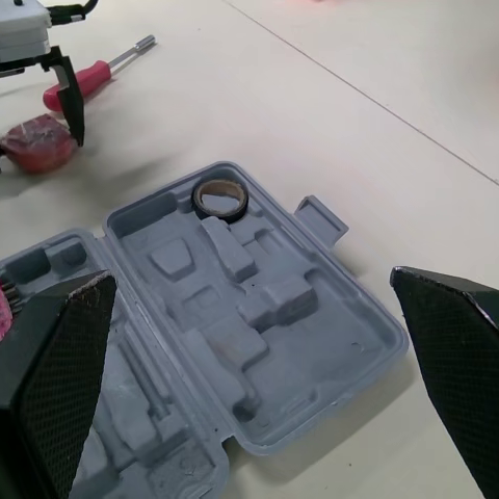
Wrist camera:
Operator: Which is the more distant of the tool case and the black tape roll? Tell me briefly.
Robot: That would be the black tape roll.
Operator: how far between the tool case @ 244,335 and the red-handled screwdriver @ 97,75
Tell me briefly.
Robot: The distance is about 332 mm.
Operator: How wide must the gripper open to fit around the black tape roll? Tell me briefly.
Robot: About 42 mm across.
